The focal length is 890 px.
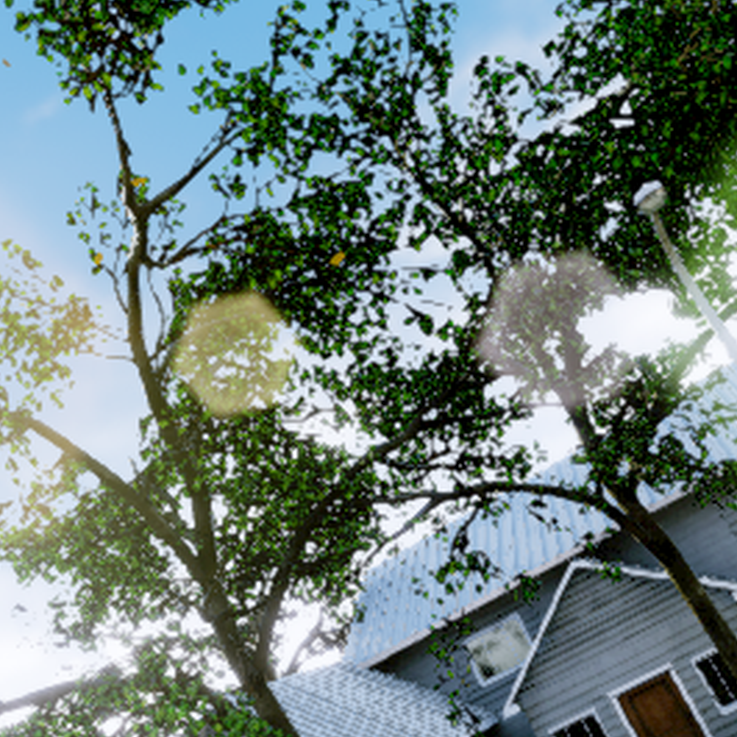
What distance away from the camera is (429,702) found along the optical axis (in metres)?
25.5

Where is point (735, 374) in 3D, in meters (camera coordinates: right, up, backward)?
(12.13, -0.16, -29.22)

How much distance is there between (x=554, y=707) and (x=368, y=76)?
16.6 m

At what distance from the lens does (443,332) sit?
11194 millimetres

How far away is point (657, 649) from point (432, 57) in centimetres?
1575

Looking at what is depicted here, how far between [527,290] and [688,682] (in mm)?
12762

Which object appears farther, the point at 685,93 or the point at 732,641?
the point at 732,641

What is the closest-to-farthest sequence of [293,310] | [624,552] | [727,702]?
[293,310], [727,702], [624,552]

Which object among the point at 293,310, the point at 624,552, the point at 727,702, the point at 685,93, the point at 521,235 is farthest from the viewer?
the point at 624,552

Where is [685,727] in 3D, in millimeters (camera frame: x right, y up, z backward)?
(7670, -8621, -21612)

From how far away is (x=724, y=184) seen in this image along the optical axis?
45.1ft

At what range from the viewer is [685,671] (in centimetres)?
2178

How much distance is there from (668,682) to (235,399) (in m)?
14.1

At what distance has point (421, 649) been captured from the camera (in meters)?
27.5

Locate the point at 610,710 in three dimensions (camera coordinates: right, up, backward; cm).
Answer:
(604, -847, -2228)

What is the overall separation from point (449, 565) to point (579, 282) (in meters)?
4.99

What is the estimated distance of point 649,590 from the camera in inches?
884

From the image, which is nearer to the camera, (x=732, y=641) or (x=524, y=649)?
(x=732, y=641)

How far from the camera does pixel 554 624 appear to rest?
76.1ft

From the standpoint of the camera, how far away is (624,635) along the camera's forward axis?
22.5 meters

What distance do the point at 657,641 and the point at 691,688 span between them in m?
1.27

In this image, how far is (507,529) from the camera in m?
29.3

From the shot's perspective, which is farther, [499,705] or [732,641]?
[499,705]
